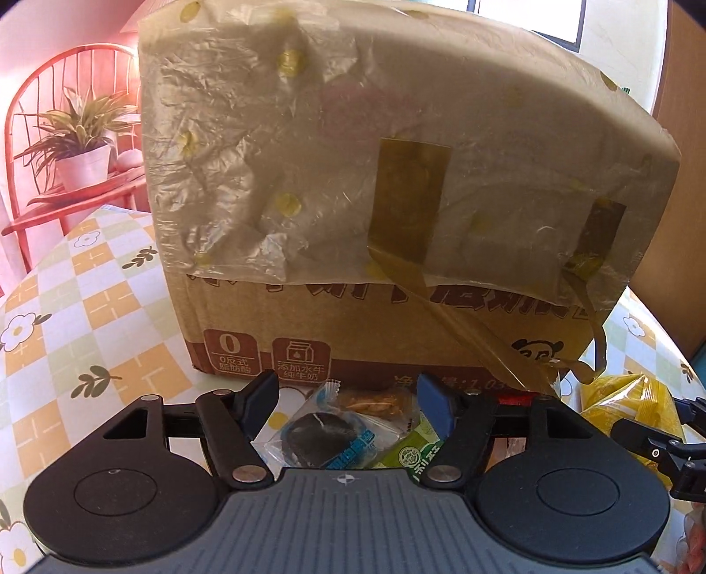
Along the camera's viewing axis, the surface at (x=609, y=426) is 0.15 m out.
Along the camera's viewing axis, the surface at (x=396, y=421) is 0.21 m out.
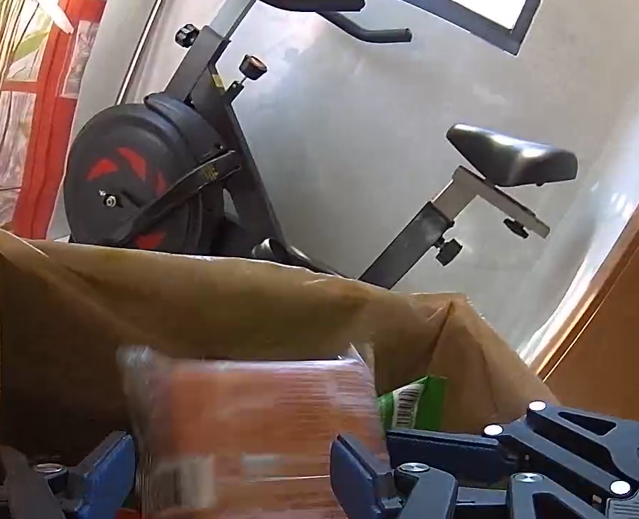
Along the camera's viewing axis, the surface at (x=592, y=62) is 0.99 m out.
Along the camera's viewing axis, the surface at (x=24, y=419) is 0.23 m out.
